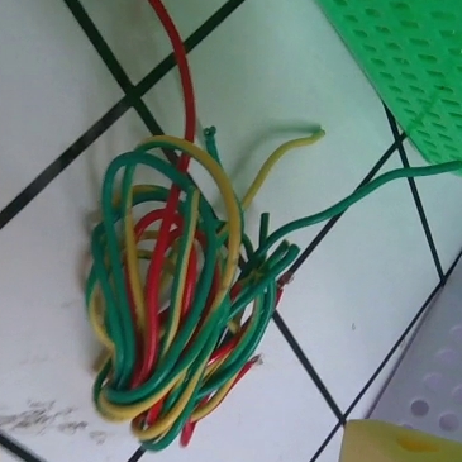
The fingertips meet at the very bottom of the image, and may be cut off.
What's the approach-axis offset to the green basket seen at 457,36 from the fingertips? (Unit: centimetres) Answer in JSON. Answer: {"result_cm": 8.0}
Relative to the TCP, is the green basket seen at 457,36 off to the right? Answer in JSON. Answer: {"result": true}
